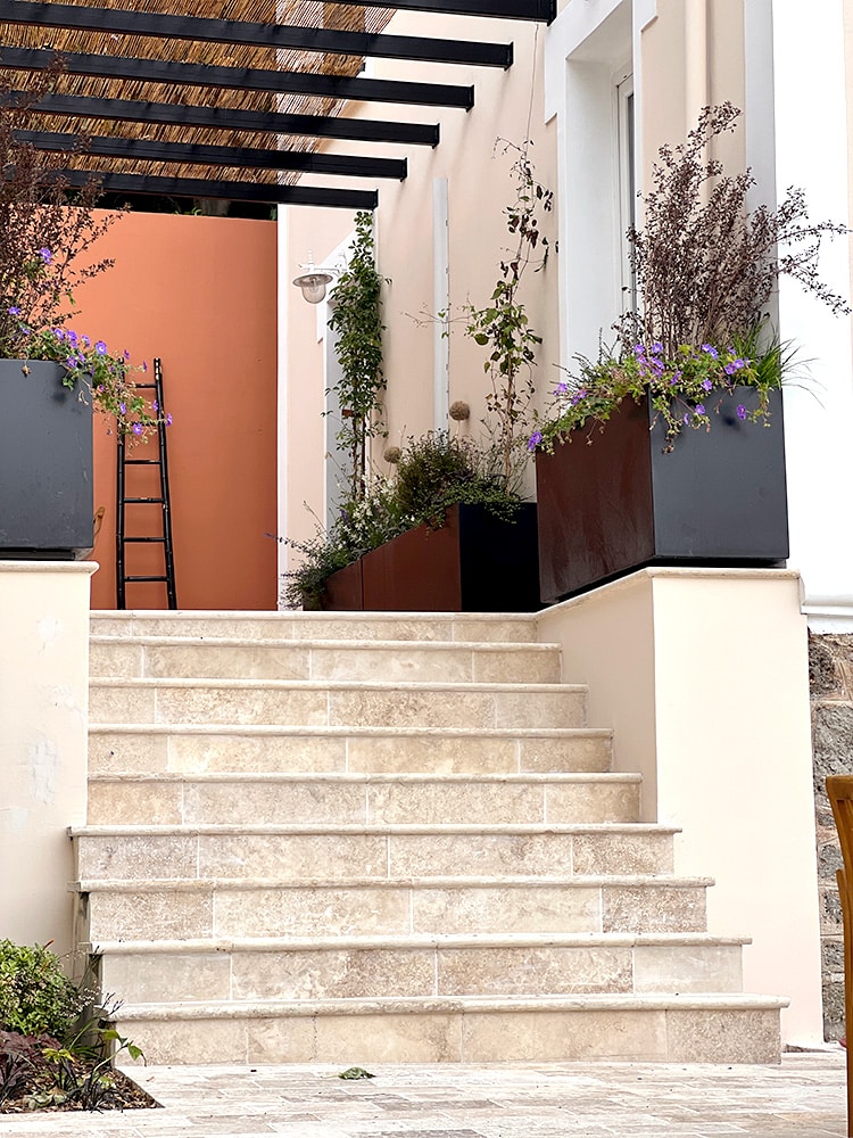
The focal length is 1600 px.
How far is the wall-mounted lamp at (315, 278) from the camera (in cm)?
972.7
